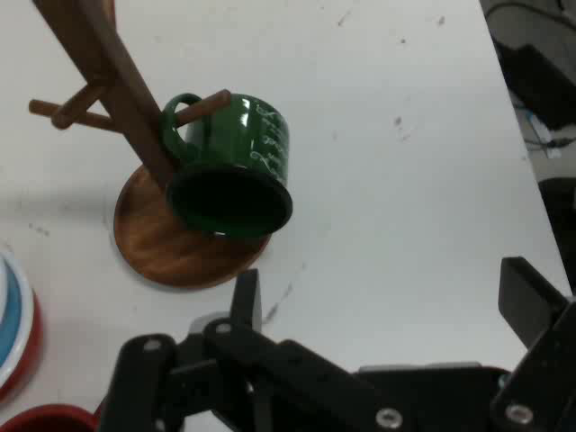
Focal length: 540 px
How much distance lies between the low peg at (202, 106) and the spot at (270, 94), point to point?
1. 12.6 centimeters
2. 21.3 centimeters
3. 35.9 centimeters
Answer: 2.
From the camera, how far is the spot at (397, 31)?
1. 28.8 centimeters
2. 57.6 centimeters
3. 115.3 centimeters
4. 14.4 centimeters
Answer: 2.
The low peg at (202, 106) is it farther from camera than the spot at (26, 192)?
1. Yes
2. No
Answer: 2.
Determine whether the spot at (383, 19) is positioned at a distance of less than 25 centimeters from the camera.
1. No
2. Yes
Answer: 1.
